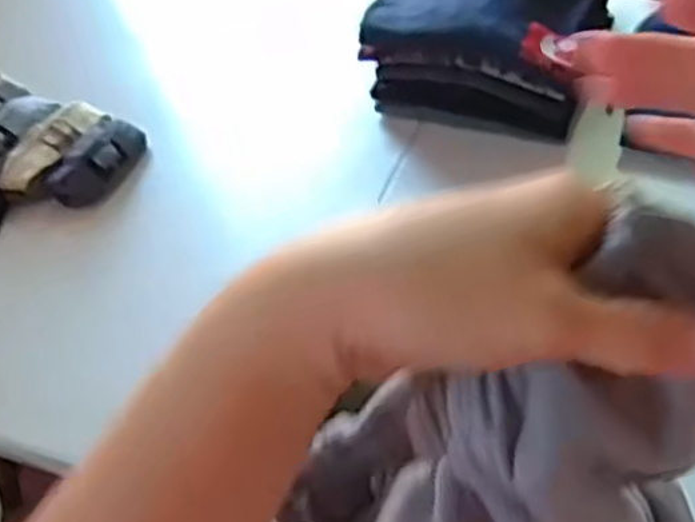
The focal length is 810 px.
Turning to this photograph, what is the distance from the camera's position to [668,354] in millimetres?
190

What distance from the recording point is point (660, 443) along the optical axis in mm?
212

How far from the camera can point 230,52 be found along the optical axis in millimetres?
2195

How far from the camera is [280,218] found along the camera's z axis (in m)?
2.244

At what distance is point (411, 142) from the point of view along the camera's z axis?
2.967 ft

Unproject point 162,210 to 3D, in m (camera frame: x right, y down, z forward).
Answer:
(-0.430, -0.122, 2.065)

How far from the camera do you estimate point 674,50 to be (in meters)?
0.224

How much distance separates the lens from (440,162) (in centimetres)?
90.3

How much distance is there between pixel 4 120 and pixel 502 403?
893mm

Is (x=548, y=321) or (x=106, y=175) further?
(x=106, y=175)

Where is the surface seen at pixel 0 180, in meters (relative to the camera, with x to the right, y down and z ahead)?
(-0.361, -0.085, 0.946)

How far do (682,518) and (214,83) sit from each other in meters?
1.978

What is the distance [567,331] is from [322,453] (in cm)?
15.3

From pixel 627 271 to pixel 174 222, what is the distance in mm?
1963

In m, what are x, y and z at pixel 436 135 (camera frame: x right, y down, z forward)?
(0.102, -0.138, 0.895)

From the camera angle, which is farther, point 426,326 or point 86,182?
point 86,182

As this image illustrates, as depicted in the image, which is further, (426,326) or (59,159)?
(59,159)

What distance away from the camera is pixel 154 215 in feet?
6.739

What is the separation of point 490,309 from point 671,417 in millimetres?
69

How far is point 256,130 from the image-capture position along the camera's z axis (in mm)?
2223
